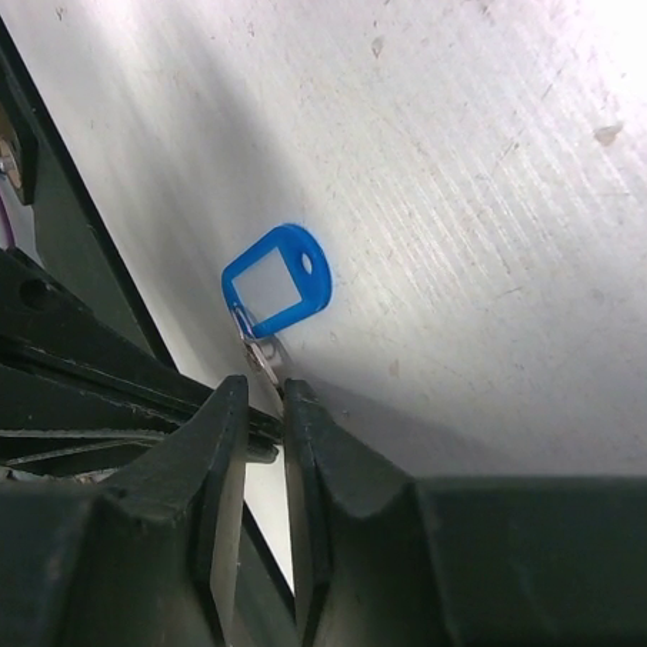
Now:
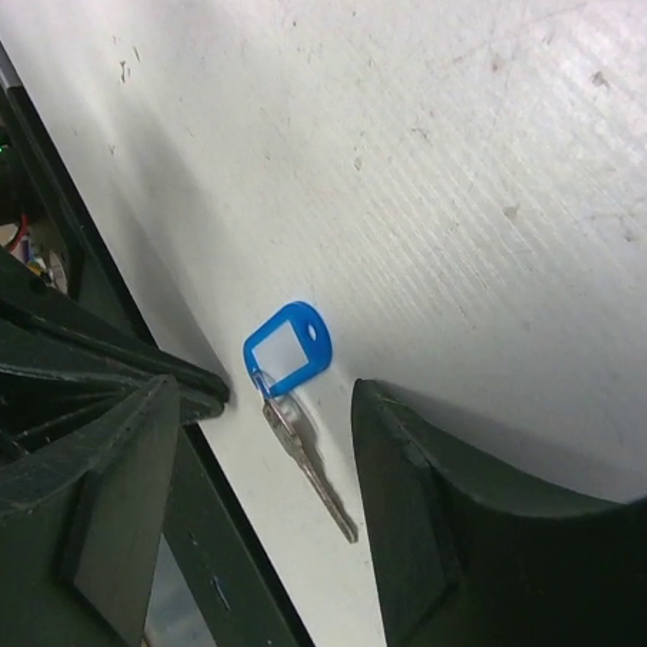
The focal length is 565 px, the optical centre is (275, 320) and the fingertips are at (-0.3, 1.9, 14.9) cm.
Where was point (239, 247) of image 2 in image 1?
[214, 150]
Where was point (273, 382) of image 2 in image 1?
[257, 321]
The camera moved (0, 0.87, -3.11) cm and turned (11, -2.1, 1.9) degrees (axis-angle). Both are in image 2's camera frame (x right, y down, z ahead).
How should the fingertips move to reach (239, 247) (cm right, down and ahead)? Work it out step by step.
In image 1: (214, 150)
Lens distortion: small
Without the rotation = (214, 150) rotated by (-11, 2.1, -1.9) degrees = (233, 265)
Disparity in y = 265 - 247 = 18 px
Pixels from centre = 265 - 320 = -55 px
Depth = (focal length * move down - pixels from centre * move ahead) / disparity = (565 * 0.87 - (-55) * (-3.11)) / 18 = (491.55 - 171.05) / 18 = 320.5 / 18 = 17.8 cm
Right of the camera = (x - centre x) * depth / focal length = (239 - 275) * 17.8 / 565 = -1.1 cm
Down from the camera = (y - centre y) * depth / focal length = (247 - 320) * 17.8 / 565 = -2.3 cm
Offset = (right, down, depth) - fingertips = (-1.1, -2.3, 17.8) - (-0.3, 1.9, 14.9) = (-0.8, -4.2, 2.9) cm
Would the fingertips close on that exact spot? no
